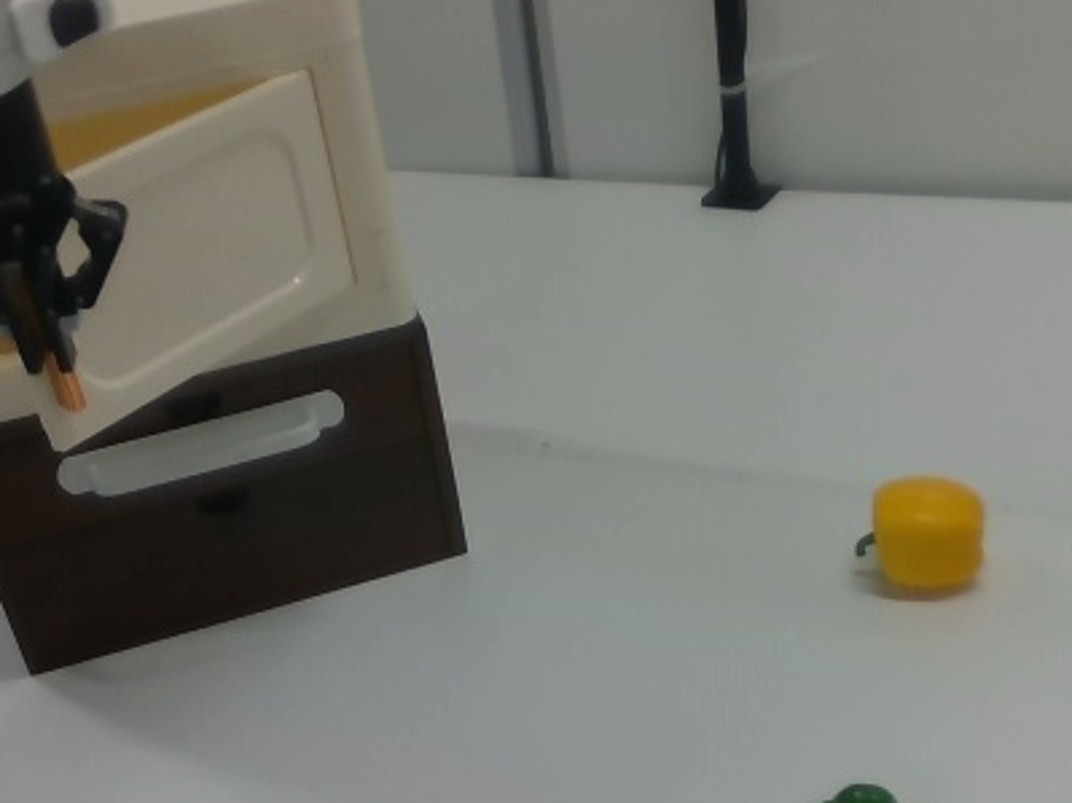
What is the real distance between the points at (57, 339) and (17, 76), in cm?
16.8
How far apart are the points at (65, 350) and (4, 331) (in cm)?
3.6
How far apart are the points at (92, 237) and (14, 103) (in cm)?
8.6
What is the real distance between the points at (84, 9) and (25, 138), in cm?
7.5
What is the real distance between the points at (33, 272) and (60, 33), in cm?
13.4
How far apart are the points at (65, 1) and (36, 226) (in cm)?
12.4
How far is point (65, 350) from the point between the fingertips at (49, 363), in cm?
2.2
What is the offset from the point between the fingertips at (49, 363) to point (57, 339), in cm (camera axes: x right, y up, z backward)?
1.2, 1.2, 2.3
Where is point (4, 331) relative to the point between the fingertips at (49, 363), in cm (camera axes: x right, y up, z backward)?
-1.9, 1.6, 2.5
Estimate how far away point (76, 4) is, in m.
0.86
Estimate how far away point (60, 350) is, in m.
0.96
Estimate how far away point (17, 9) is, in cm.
82.4
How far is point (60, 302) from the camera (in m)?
0.93
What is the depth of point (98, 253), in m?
0.92
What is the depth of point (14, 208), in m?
0.89
